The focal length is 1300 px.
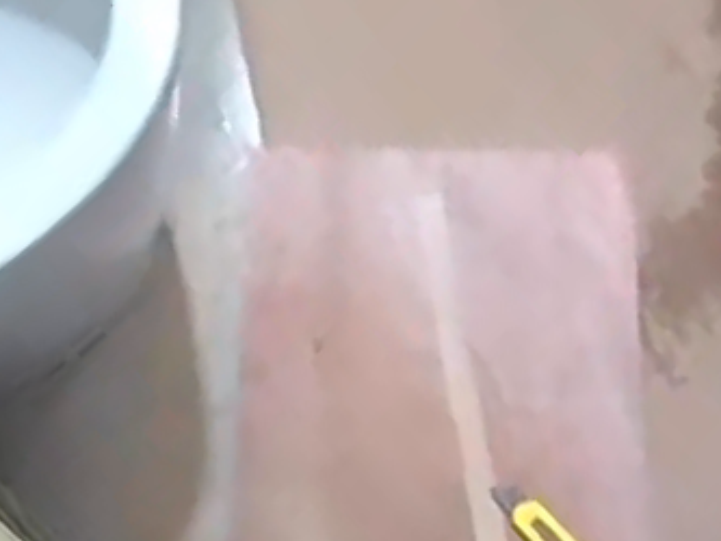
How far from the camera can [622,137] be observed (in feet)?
3.67

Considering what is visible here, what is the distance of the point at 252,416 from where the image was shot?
3.322ft

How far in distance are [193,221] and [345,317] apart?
0.15 metres

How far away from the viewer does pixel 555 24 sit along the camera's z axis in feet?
3.74

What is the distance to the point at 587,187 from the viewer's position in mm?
1104

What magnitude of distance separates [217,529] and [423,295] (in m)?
0.24

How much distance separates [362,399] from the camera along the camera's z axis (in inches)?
40.32

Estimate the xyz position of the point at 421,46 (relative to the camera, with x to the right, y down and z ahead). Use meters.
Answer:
(0.054, -0.199, 1.148)

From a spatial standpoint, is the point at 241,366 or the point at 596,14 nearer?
the point at 241,366

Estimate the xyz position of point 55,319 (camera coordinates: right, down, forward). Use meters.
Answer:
(-0.232, 0.037, 0.988)

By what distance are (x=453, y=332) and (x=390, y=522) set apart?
156 millimetres

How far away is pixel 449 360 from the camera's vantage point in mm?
1032

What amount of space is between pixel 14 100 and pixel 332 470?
0.38 m

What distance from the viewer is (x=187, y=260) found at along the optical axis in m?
1.06

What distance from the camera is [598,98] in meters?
1.12

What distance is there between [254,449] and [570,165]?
0.36 meters

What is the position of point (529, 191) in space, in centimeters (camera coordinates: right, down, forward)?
(14.2, -6.6, 108.8)

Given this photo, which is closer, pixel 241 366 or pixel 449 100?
pixel 241 366

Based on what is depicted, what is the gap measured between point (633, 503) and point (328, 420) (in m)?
0.25

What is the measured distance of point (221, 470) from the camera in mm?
999
